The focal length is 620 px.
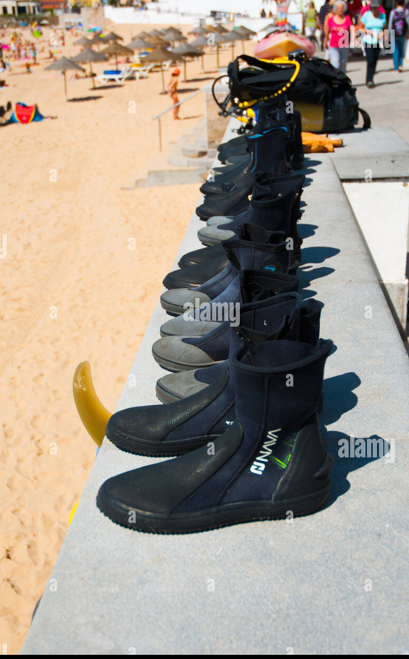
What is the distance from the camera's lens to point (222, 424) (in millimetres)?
1819

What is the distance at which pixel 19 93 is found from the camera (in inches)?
1212

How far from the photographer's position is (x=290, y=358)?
157cm

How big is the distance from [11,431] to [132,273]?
351 centimetres

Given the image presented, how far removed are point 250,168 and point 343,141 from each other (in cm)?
214

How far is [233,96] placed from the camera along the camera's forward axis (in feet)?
18.3

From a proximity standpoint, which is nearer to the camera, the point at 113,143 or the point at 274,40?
the point at 274,40

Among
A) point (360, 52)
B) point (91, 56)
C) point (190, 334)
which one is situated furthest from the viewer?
point (91, 56)

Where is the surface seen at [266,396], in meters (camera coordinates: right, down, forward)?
(0.15, 0.16, 1.51)

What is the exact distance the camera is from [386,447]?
1843 mm

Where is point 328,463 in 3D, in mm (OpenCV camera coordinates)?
(319, 344, 1571)

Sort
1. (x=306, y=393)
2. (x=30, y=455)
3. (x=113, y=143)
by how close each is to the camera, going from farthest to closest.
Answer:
(x=113, y=143)
(x=30, y=455)
(x=306, y=393)

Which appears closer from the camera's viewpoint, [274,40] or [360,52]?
[274,40]

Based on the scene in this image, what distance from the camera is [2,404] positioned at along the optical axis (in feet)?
18.8

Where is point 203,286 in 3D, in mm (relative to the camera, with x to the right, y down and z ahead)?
(-2, -198, 2833)

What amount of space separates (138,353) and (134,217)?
8294mm

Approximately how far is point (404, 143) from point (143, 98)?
22729 millimetres

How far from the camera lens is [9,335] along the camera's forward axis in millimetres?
7178

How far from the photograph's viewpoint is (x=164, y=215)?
10400mm

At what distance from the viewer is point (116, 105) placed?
82.5 feet

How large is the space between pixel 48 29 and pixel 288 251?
8079cm

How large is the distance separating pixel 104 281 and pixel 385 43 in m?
14.4

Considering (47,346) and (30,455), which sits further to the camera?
(47,346)
